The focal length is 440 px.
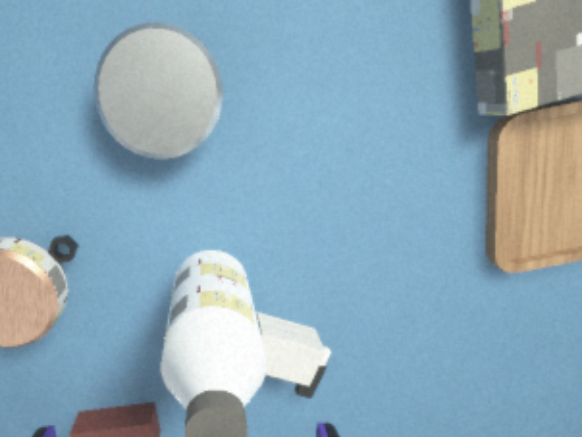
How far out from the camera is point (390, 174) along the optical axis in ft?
1.21

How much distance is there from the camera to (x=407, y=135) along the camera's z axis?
0.36 metres

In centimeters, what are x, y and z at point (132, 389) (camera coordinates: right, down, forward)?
(-14.7, 15.9, 37.5)

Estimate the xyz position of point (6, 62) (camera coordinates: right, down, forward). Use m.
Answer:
(-0.201, -0.110, 0.291)

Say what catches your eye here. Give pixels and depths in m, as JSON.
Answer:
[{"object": "bottle", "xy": [212, 351], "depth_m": 0.225}, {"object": "nut", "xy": [58, 255], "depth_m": 0.325}, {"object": "block", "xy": [290, 349], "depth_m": 0.348}, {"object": "can", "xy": [158, 91], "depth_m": 0.284}, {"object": "tray", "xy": [557, 181], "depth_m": 0.393}, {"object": "plug", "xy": [317, 382], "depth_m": 0.394}]

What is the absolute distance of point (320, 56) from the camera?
33.4 centimetres

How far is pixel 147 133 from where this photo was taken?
289 millimetres

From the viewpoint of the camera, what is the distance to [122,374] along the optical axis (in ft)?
1.21

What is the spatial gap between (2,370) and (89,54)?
0.920 ft

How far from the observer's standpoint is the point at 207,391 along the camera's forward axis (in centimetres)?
20.4

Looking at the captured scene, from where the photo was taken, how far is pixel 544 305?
0.43 metres

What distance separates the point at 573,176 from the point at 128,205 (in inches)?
13.96

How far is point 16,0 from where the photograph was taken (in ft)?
0.93
